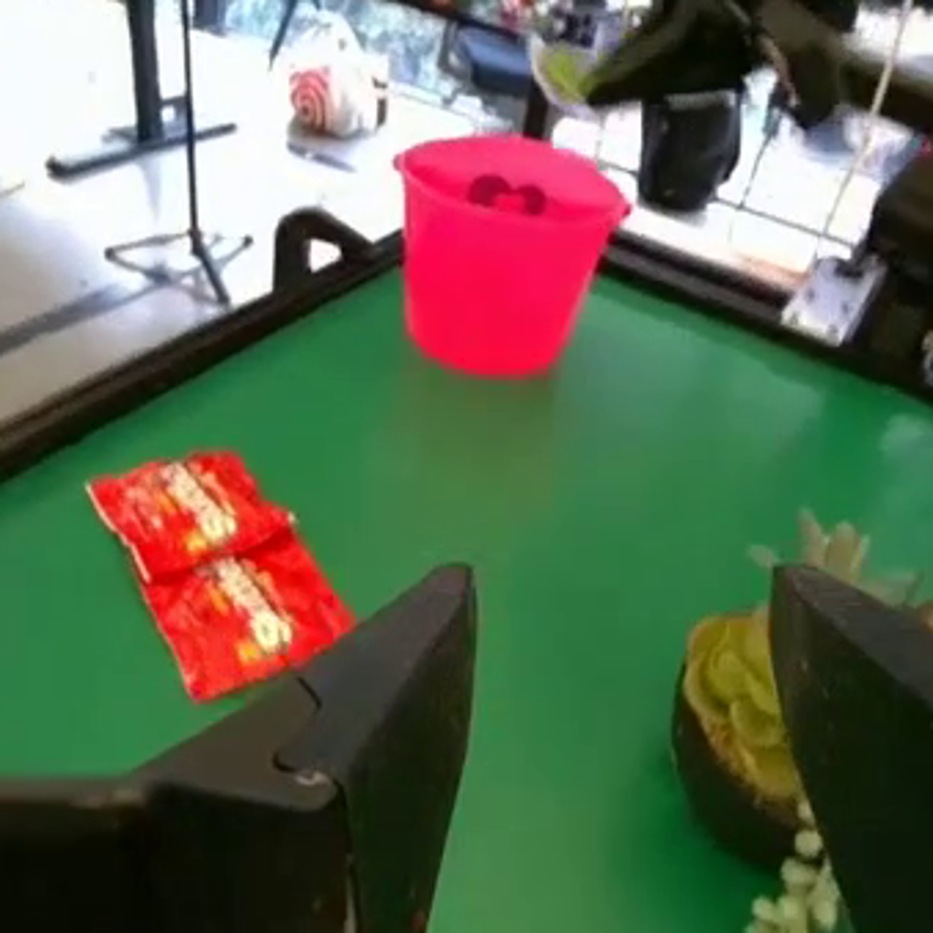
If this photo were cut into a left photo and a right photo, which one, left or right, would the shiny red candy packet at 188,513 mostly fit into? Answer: left
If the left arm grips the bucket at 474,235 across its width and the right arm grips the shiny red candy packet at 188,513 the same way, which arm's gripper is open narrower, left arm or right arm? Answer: right arm
